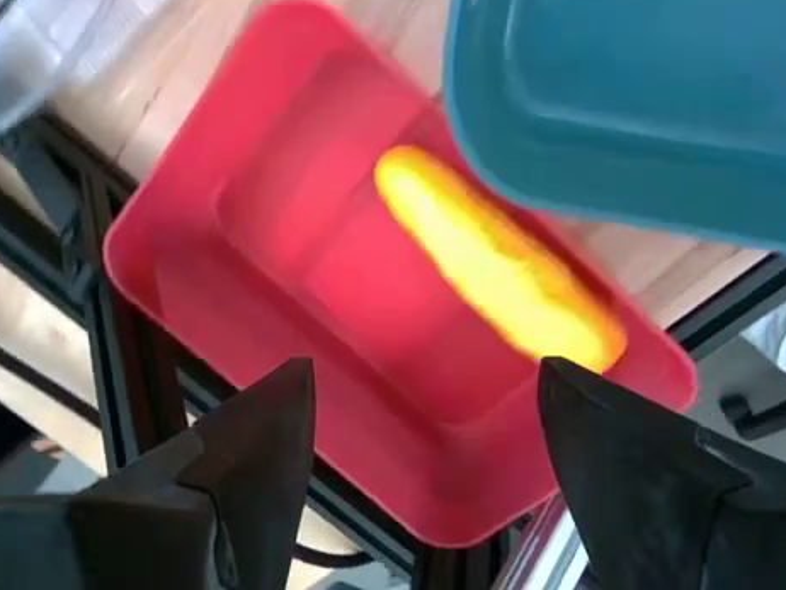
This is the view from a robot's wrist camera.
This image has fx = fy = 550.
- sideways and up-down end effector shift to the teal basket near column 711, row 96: Right by 115 mm, then up by 54 mm
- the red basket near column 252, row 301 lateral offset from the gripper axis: Left by 70 mm
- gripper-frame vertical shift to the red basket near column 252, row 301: Down by 40 mm
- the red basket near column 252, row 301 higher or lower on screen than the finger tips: Higher
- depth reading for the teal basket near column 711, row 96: 205 mm
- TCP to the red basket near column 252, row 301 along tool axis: 148 mm
